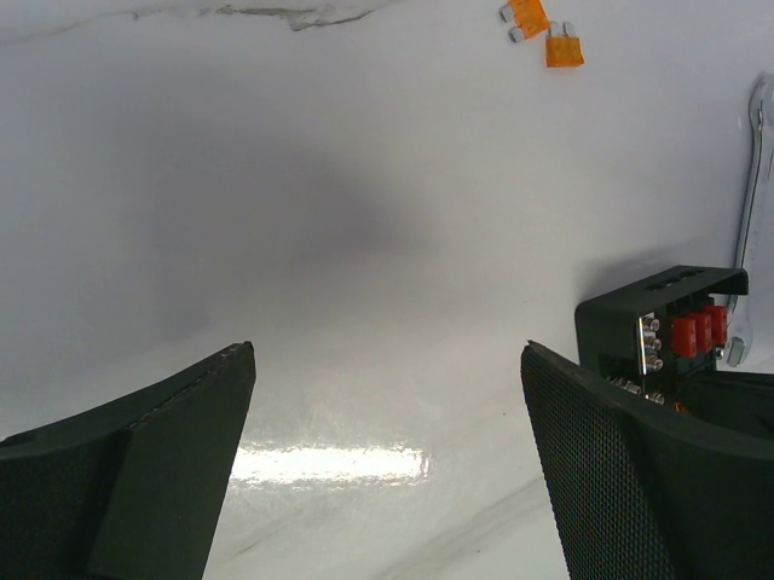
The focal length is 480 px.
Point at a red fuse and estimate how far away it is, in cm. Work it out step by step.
Pixel: (683, 326)
Edges: (684, 318), (684, 357)
Apparent size = 357 - 318 = 39 px
Physical size: about 1.9 cm
Distance = focal length * physical size / apparent size = 480 * 1.9 / 39 = 23.4 cm
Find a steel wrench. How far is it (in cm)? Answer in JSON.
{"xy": [751, 214], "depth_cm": 28.3}
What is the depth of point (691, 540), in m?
0.066
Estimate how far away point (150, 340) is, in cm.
15.6
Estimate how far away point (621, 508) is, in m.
0.086
